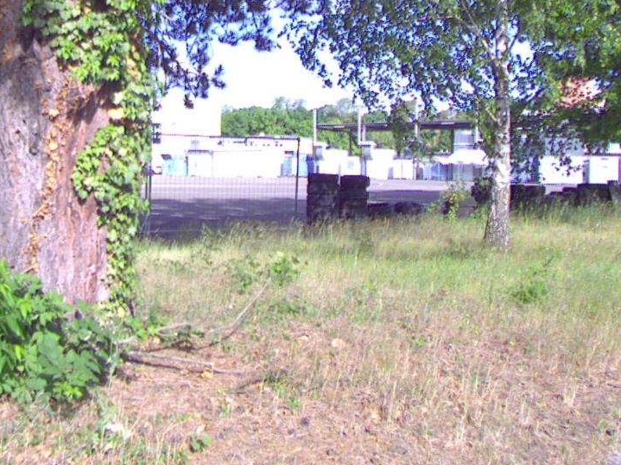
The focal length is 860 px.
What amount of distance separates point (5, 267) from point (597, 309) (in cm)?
514

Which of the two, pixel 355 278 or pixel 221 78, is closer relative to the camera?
pixel 355 278

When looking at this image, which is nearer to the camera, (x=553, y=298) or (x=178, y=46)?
(x=553, y=298)

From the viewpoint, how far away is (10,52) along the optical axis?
4336 mm

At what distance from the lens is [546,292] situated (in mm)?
7933

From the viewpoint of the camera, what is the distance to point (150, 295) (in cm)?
684

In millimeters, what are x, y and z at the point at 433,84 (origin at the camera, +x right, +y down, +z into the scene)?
(2066, -2478, 15455)

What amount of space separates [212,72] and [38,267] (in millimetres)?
9099

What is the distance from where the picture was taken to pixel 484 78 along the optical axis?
13022mm

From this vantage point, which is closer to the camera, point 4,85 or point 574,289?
point 4,85

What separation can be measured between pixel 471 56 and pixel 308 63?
2.53 metres

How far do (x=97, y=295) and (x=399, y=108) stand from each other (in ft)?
25.9

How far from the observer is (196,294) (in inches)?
269

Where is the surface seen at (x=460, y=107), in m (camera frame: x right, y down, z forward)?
(2.51, -2.09, 15.38)

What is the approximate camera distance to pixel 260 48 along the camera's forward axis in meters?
12.5

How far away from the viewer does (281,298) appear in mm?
7301

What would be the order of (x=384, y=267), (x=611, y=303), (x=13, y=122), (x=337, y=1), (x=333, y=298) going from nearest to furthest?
(x=13, y=122) < (x=333, y=298) < (x=611, y=303) < (x=384, y=267) < (x=337, y=1)

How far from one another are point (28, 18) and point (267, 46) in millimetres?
8137

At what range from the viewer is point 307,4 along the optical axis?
11.1 meters

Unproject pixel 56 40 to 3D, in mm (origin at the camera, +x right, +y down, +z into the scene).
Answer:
(-1320, -967, 4293)

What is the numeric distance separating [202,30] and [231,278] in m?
5.60

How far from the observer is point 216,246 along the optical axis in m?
10.7

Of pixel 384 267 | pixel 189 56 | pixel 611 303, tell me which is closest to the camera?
pixel 611 303
